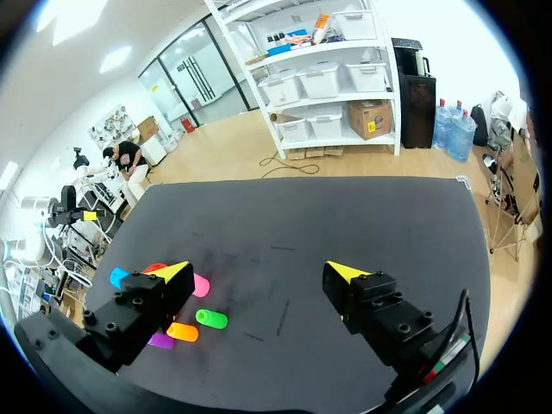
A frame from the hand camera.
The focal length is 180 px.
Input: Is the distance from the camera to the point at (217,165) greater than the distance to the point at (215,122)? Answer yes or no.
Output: No.
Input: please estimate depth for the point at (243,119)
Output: ~303 centimetres.
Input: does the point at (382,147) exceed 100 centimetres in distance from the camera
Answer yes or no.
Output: Yes.
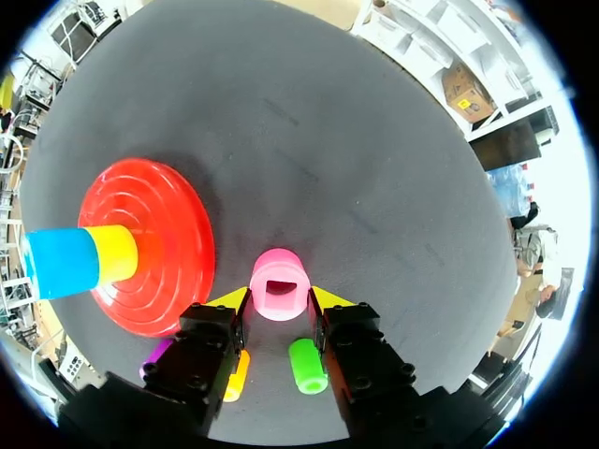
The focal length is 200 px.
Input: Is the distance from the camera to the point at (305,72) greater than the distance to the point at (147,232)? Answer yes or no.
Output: Yes.
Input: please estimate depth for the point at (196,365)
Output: ~5 centimetres.
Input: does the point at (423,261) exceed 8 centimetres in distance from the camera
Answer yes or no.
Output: Yes.
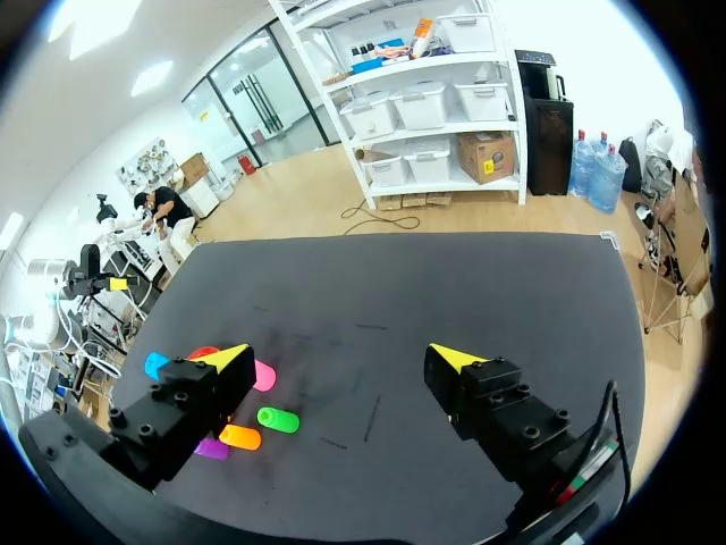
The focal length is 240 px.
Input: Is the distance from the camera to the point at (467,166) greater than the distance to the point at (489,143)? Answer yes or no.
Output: Yes.
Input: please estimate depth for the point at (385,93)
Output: ~120 centimetres.
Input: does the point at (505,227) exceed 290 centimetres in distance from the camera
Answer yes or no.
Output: No.
